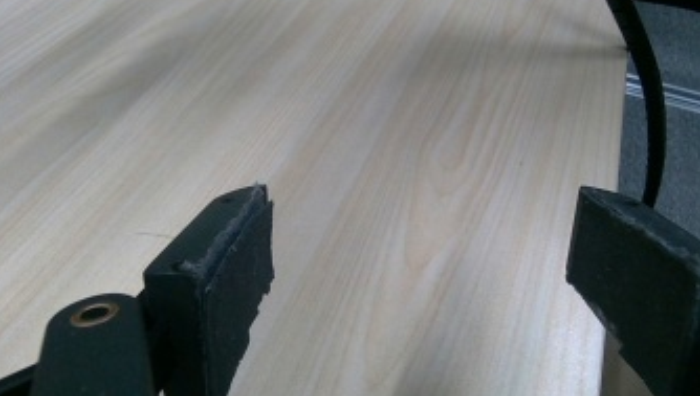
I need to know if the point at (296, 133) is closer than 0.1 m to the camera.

No

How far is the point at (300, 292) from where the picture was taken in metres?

Roughly 0.162 m

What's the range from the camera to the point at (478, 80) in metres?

Roughly 0.228 m

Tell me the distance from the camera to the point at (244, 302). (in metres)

Roughly 0.084 m

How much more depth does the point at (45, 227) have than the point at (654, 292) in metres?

Roughly 0.109 m

